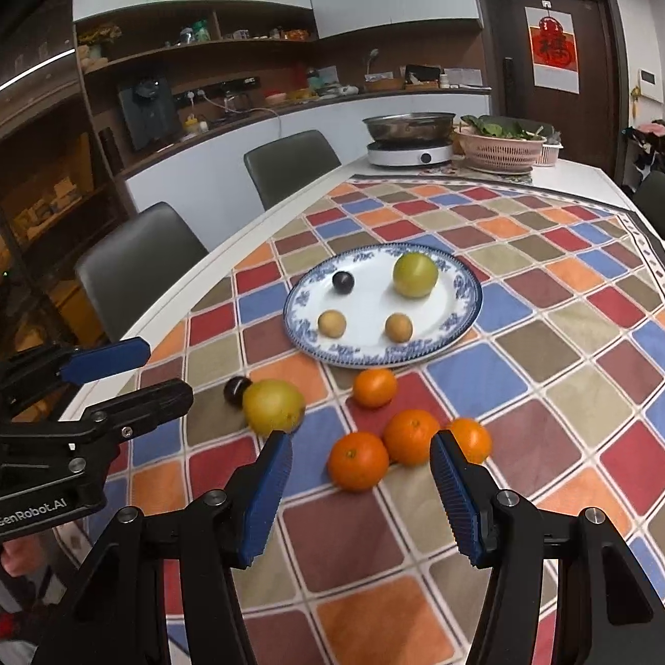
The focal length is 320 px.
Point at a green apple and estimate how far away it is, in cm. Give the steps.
Pixel: (415, 274)
Opposite edges: (414, 299), (417, 252)
Span in the image = sqrt((417 - 414)^2 + (299 - 252)^2) = 47 px
True span: about 4.9 cm
Distance = focal length * true span / span in the image = 320 * 4.9 / 47 = 33.4 cm
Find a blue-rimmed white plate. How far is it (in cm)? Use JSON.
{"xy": [463, 302], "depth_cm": 30.7}
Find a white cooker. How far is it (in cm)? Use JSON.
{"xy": [409, 150], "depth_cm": 67.2}
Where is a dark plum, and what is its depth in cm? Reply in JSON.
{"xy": [342, 282], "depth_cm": 35.2}
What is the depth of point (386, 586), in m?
0.16
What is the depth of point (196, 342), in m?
0.35
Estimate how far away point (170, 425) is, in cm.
27.0
